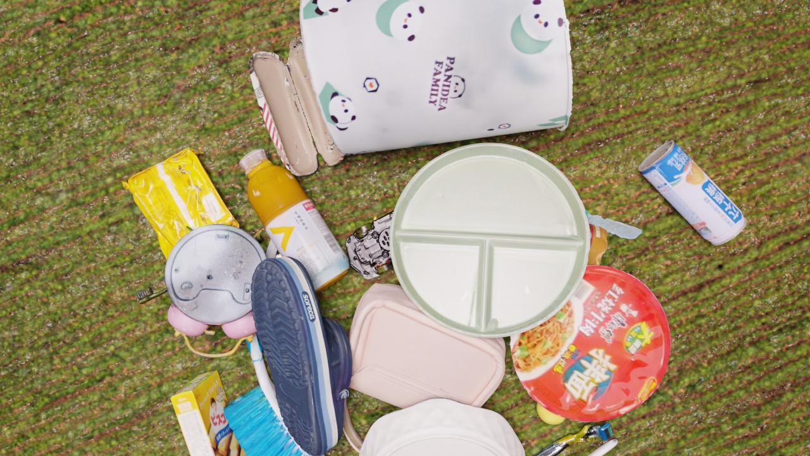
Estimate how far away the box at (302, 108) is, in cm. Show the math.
Endpoints: (267, 52), (313, 173)
Actual span ≈ 16.0 cm
Span in the image = √((313 - 267)² + (173 - 52)²) = 129 px
Focal length ≈ 580 px
Depth = focal length × actual span / span in the image = 580 × 16.0 / 129 = 71.9 cm
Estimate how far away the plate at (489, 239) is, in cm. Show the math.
Endpoints: (390, 239), (589, 239)
Actual span ≈ 23.4 cm
Span in the image = 589 - 390 = 199 px
Depth = focal length × actual span / span in the image = 580 × 23.4 / 199 = 68.2 cm
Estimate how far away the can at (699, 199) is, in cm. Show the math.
Endpoints: (652, 152), (734, 237)
Actual span ≈ 14.7 cm
Span in the image = √((734 - 652)² + (237 - 152)²) = 118 px
Depth = focal length × actual span / span in the image = 580 × 14.7 / 118 = 72.3 cm
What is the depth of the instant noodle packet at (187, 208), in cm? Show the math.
Endpoints: (189, 148), (235, 226)
Actual span ≈ 11.6 cm
Span in the image = √((235 - 189)² + (226 - 148)²) = 91 px
Depth = focal length × actual span / span in the image = 580 × 11.6 / 91 = 73.9 cm
